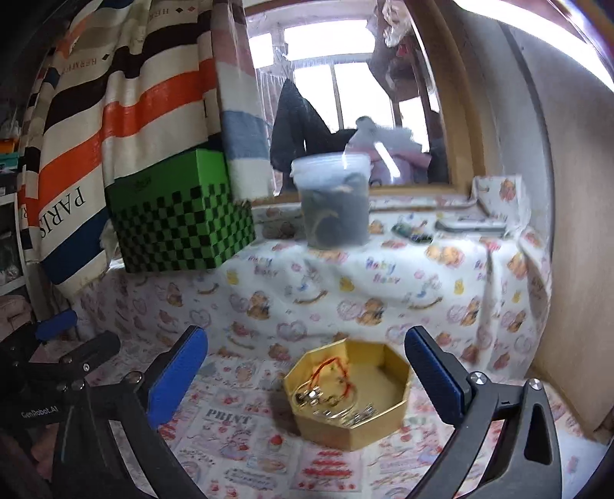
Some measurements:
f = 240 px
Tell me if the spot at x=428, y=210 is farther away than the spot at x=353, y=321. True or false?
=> true
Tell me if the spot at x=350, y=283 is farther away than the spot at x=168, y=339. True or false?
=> false
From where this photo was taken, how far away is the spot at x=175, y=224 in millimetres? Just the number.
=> 235
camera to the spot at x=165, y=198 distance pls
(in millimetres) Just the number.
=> 226
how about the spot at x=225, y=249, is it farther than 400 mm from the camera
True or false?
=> false
